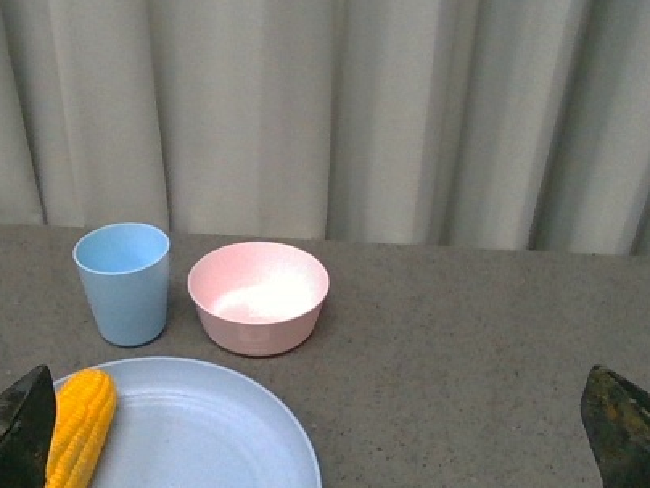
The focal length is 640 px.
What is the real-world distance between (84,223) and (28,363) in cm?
22.3

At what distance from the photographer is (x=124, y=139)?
2.063 ft

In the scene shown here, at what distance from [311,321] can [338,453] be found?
4.67 inches

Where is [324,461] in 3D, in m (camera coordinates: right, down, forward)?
(-0.001, 0.148, 0.439)

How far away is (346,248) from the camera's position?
69.3 centimetres

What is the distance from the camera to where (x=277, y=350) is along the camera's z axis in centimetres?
52.7

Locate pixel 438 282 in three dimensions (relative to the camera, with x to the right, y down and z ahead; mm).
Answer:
(109, 38, 642)

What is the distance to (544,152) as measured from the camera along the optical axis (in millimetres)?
651

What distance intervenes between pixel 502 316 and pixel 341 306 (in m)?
0.144

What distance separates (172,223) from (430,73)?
31.7cm

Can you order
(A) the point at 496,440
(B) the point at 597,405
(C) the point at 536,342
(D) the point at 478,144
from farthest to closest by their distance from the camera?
1. (D) the point at 478,144
2. (C) the point at 536,342
3. (A) the point at 496,440
4. (B) the point at 597,405

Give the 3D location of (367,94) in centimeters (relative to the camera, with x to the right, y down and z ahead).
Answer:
(4.1, -14.7, 63.7)

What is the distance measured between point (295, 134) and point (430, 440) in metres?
0.318

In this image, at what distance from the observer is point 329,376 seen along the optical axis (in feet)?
1.687

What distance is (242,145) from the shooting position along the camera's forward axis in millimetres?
639

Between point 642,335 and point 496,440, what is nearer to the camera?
point 496,440

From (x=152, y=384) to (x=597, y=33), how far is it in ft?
1.668

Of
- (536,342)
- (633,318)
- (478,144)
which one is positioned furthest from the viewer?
(478,144)

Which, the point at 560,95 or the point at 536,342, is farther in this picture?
the point at 560,95

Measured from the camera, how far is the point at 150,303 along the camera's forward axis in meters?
0.509

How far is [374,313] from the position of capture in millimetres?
592

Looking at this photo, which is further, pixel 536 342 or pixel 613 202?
pixel 613 202

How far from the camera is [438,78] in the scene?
1.997 ft
